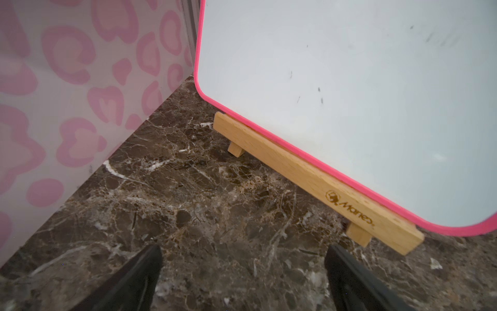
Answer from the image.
the wooden stand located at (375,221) left-right relation to gripper	right
TCP to the wooden stand along tool axis	2.9 cm
